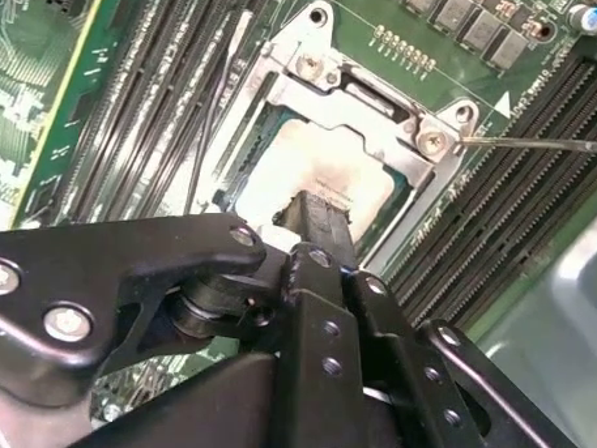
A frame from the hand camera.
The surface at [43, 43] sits 0.165 m from the camera.
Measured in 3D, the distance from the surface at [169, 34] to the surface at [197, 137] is 0.033 m.
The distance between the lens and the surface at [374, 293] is 0.125 m.
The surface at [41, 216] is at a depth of 0.174 m.
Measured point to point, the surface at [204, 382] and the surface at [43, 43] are 0.139 m apart.
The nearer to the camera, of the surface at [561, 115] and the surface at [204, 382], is the surface at [204, 382].
